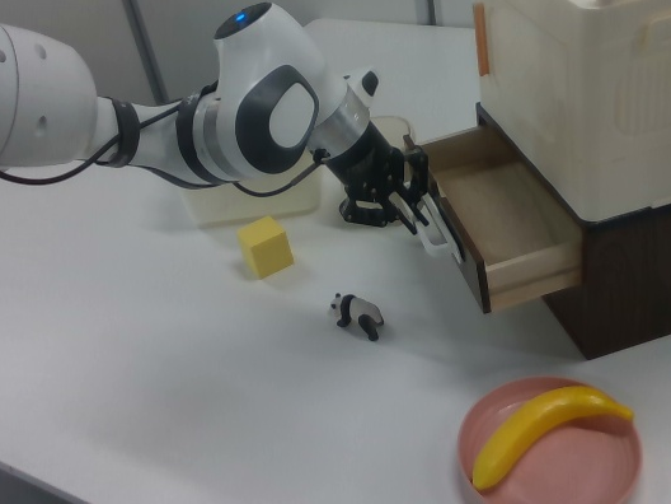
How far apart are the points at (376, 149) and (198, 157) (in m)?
0.21
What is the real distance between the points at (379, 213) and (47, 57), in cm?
48.0
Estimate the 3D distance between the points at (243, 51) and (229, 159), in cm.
10.8
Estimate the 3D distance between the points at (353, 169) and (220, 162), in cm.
17.4
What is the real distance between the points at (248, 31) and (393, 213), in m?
0.31
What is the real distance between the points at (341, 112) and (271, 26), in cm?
12.2
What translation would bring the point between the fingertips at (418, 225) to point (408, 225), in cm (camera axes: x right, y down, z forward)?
-1.3, -0.1, -2.0
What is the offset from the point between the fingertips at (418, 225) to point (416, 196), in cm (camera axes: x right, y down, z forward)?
-0.4, -3.8, -3.4
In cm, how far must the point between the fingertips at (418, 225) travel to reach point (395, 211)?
5.3
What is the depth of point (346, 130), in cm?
84.8
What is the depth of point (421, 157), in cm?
93.6
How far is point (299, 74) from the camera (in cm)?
79.2
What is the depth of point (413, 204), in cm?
96.6
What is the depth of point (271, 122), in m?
0.74
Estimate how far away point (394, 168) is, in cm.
93.2
